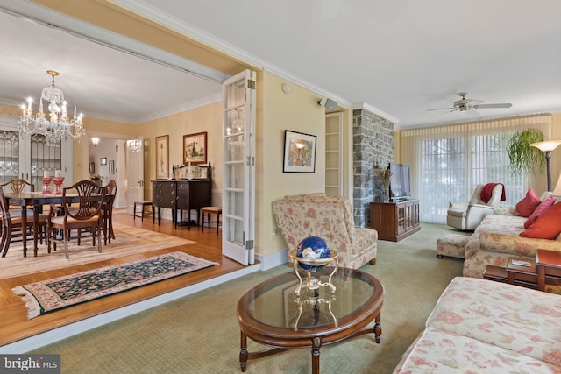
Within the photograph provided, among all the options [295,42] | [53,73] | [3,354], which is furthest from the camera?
[53,73]

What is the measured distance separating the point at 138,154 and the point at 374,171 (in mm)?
5876

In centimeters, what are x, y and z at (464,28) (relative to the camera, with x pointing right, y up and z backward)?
(176, 152, -266)

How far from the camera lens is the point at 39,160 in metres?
6.16

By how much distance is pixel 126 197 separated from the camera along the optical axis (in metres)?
8.49

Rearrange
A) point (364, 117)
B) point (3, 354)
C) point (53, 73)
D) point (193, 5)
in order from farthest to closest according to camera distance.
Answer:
1. point (364, 117)
2. point (53, 73)
3. point (193, 5)
4. point (3, 354)

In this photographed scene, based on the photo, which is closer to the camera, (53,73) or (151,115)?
(53,73)

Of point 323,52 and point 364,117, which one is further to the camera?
point 364,117

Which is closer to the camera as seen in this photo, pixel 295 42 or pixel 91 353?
pixel 91 353

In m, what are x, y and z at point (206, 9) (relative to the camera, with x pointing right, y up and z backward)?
(-0.62, 1.50, -2.34)

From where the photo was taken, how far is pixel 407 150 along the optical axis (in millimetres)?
7480

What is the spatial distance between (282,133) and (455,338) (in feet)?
9.68

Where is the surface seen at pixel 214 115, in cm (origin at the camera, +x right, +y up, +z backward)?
(-134, 145, -562)

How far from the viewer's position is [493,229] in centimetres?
349

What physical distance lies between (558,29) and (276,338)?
3740 mm

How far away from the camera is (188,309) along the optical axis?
2.40 meters

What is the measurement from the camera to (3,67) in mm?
3920

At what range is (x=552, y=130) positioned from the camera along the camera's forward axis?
576cm

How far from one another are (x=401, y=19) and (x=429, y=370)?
2677 millimetres

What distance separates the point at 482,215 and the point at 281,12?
5650mm

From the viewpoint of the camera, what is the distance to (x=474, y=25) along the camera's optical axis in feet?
8.60

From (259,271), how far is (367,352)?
178cm

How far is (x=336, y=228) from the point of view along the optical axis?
304 centimetres
